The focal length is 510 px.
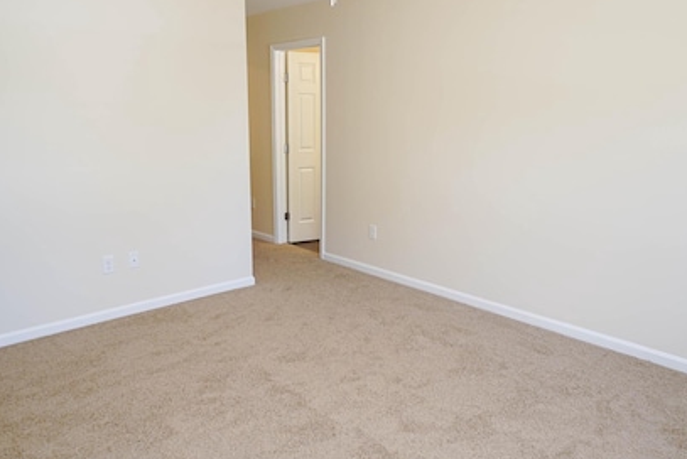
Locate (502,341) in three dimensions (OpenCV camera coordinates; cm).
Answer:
(101, 71, 329)

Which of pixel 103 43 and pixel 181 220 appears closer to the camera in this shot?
pixel 103 43

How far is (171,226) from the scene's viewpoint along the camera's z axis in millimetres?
3809

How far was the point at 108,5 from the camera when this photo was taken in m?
3.23

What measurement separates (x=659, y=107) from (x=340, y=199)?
2710 mm

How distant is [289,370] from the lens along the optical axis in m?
2.92

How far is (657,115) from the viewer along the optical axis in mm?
2789

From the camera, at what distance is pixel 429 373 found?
2881mm

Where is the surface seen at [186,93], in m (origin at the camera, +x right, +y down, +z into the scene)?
(-1.14, -0.99, 3.69)

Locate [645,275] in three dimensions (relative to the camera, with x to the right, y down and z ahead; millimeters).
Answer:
(1743, 267, 2970)

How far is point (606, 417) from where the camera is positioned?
2479 millimetres

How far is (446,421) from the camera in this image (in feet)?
8.01

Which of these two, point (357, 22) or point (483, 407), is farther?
point (357, 22)

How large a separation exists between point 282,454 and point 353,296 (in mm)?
1986

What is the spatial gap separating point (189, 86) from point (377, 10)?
5.37ft

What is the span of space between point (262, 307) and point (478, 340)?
1.57 m

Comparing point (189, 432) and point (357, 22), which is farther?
point (357, 22)

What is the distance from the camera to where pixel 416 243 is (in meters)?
4.22

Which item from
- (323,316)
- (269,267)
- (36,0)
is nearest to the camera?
(36,0)

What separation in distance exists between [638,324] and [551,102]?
1444 mm

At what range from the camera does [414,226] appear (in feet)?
13.8

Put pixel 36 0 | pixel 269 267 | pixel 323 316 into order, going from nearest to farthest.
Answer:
1. pixel 36 0
2. pixel 323 316
3. pixel 269 267

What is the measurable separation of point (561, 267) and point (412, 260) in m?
1.26
